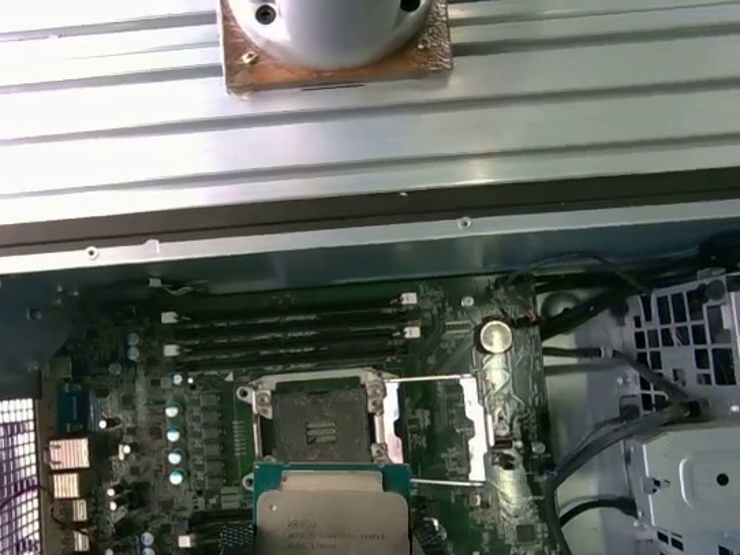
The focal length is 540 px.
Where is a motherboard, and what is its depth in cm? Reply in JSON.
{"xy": [186, 386], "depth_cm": 34.3}
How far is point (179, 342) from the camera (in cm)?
33.7
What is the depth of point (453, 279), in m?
0.346
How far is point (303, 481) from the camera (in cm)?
15.4
